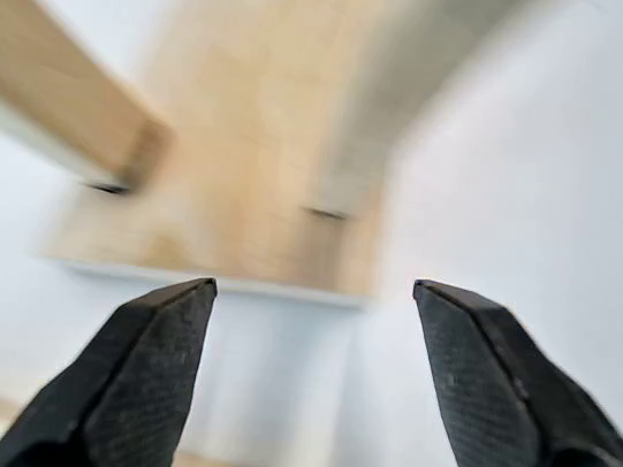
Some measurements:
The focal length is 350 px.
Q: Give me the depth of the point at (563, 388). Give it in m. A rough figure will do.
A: 0.06
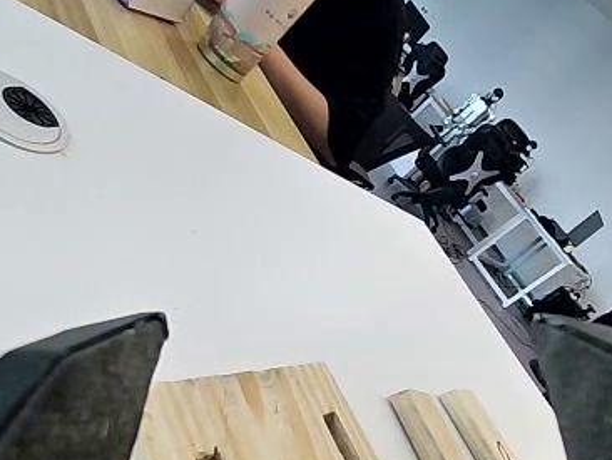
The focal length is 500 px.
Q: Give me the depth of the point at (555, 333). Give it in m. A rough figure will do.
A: 0.08
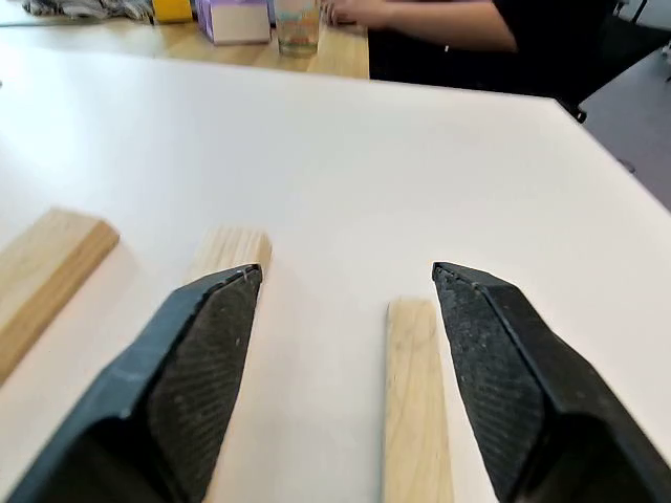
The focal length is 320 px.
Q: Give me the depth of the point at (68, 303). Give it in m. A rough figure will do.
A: 0.17
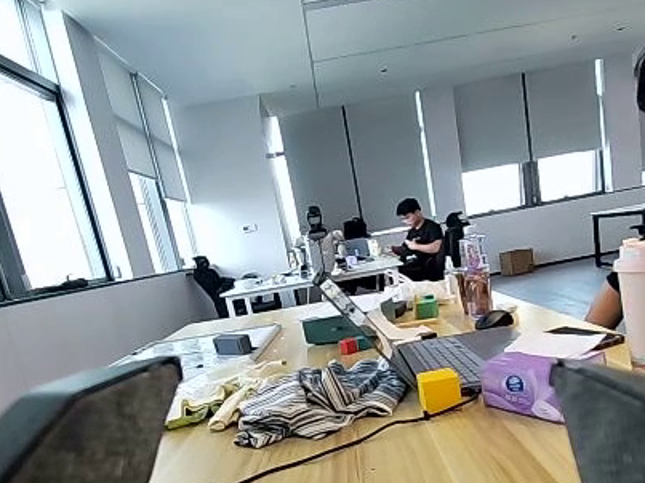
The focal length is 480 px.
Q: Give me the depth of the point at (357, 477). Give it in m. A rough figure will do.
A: 0.48
